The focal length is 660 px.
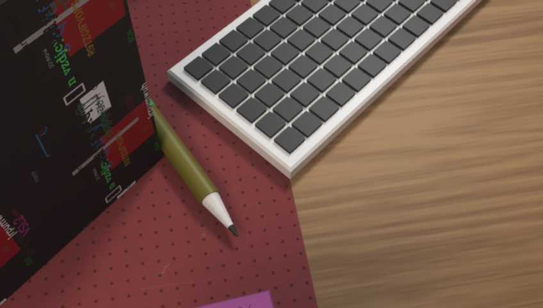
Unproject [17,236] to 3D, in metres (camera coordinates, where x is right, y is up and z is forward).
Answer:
(-0.152, -0.049, 0.397)

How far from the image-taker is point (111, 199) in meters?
0.461

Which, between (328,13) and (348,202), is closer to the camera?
(348,202)

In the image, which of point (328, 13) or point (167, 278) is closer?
point (167, 278)

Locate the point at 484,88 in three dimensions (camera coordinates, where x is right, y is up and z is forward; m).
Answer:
(0.169, 0.052, 0.526)

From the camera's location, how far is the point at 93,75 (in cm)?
36.6

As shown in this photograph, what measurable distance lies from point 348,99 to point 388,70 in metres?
0.045

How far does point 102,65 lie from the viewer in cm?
36.8

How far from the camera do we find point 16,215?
15.11 inches

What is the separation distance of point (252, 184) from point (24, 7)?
0.221 m

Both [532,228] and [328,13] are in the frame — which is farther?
[328,13]

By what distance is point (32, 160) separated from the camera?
1.203ft

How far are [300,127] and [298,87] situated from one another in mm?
36

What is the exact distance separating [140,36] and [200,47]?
0.059 meters

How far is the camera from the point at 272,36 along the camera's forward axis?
0.528m

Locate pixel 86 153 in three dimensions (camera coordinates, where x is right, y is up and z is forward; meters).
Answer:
(-0.112, 0.001, 0.404)

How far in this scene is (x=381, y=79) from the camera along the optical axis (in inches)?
20.12

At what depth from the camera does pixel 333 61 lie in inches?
20.30

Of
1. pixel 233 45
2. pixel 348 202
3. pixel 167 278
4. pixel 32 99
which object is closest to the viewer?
pixel 32 99

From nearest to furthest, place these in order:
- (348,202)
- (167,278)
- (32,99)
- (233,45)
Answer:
(32,99) → (167,278) → (348,202) → (233,45)

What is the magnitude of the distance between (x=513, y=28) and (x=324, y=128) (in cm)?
20.1

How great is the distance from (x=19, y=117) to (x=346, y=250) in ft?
0.747

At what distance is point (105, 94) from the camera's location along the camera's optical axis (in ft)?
1.263
